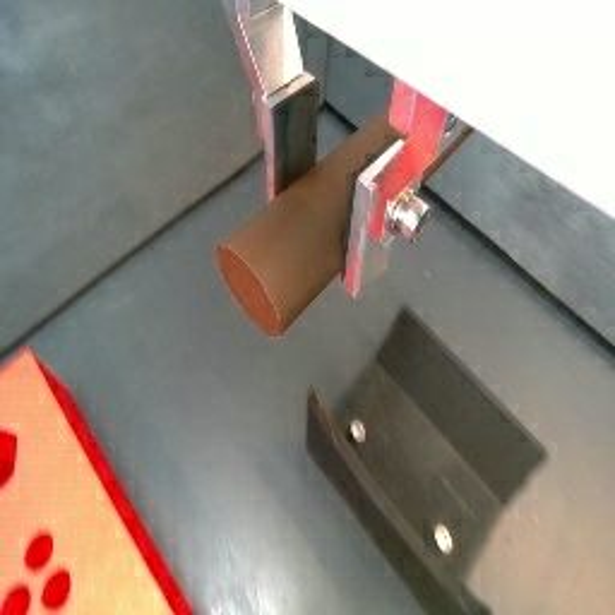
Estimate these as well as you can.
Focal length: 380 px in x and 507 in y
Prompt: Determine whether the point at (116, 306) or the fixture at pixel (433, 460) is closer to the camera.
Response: The fixture at pixel (433, 460).

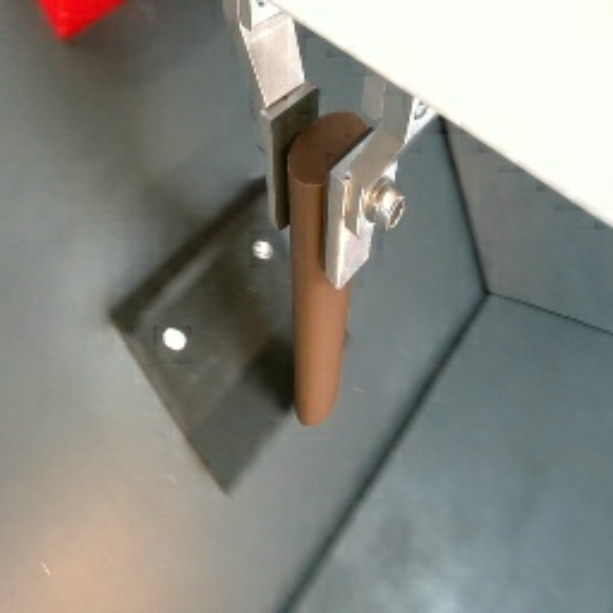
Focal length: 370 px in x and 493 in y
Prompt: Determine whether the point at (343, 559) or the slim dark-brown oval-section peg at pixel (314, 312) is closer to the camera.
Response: The slim dark-brown oval-section peg at pixel (314, 312).

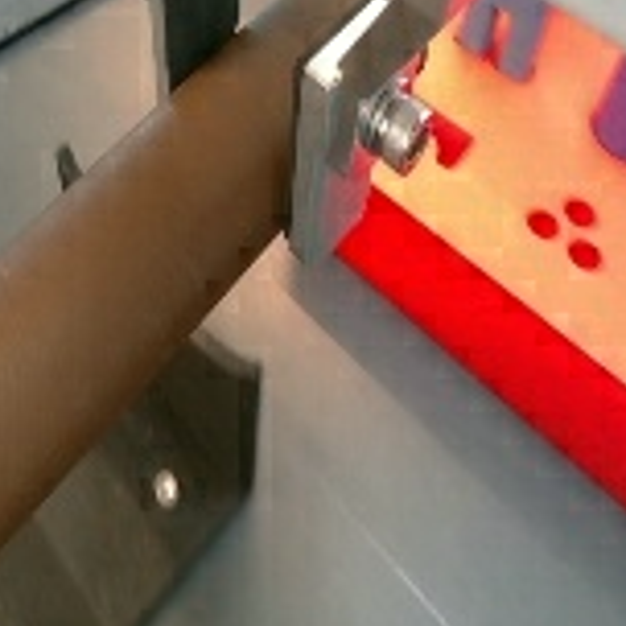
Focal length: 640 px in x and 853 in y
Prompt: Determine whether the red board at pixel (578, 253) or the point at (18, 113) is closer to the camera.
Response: The red board at pixel (578, 253).

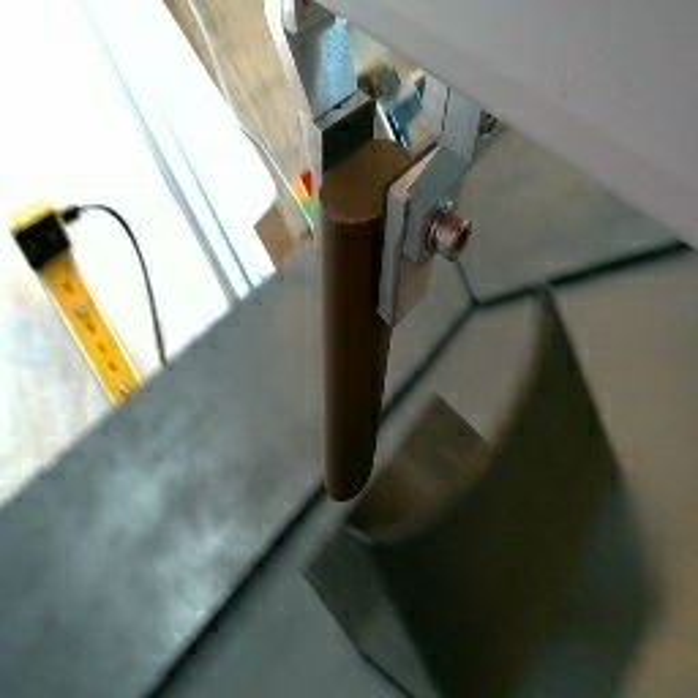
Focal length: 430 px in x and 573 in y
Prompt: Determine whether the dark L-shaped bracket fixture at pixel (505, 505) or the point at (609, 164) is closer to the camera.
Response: The point at (609, 164).

